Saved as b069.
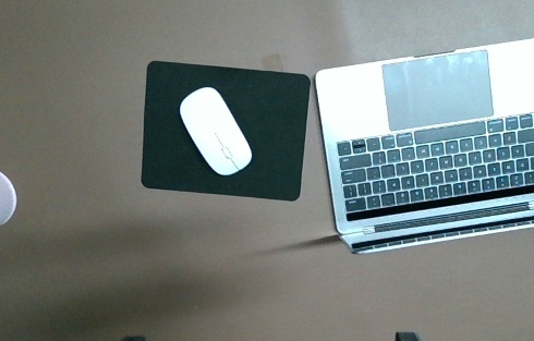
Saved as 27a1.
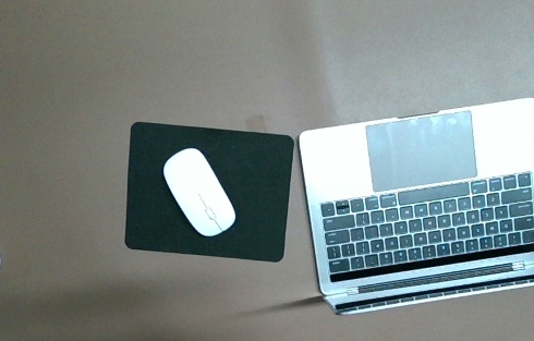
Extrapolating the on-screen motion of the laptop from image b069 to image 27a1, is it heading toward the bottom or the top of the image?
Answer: The bottom.
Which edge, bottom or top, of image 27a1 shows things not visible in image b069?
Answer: Top.
